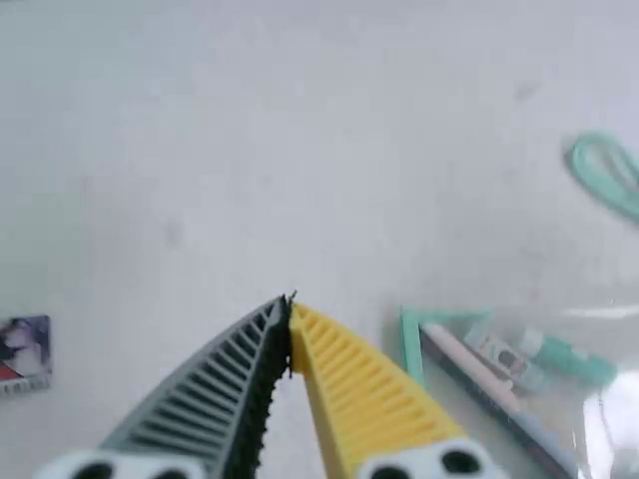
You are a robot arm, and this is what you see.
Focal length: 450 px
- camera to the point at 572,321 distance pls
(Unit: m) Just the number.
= 0.307
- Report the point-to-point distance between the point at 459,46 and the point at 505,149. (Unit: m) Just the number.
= 0.084
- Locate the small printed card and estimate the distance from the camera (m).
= 22,344, 0.311 m
